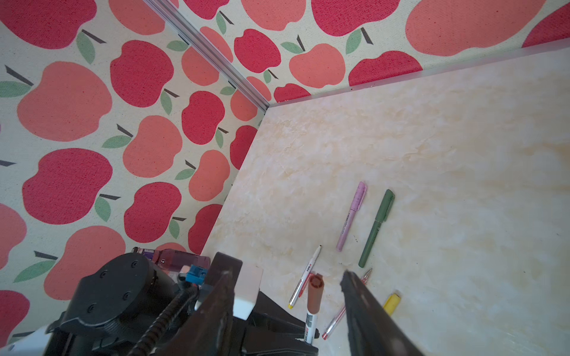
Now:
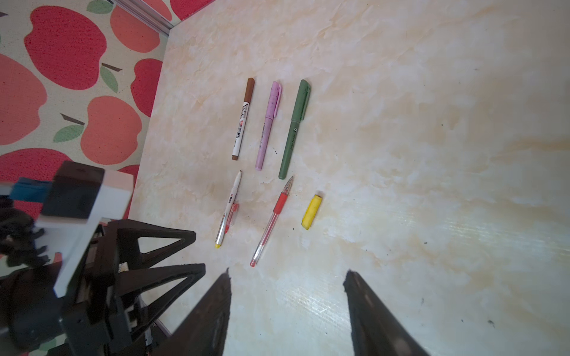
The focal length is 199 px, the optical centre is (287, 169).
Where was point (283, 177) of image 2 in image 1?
[362, 266]
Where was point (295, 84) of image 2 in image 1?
[380, 189]
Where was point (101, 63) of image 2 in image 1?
[218, 127]
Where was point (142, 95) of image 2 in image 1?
[236, 152]
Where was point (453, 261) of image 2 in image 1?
out of view
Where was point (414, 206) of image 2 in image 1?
[496, 338]
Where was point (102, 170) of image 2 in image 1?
moved
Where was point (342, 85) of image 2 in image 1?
[425, 205]
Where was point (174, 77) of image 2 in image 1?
[266, 145]
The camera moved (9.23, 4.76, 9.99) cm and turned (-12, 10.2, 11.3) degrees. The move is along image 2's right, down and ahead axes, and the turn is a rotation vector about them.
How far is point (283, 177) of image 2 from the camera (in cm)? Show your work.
In image 1: (362, 266)
Lens distortion: small, but non-square pixels can throw off triangulation
Depth ~ 29.0 cm
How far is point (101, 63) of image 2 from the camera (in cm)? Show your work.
In image 1: (218, 127)
Lens distortion: small, but non-square pixels can throw off triangulation
Depth ~ 56.3 cm
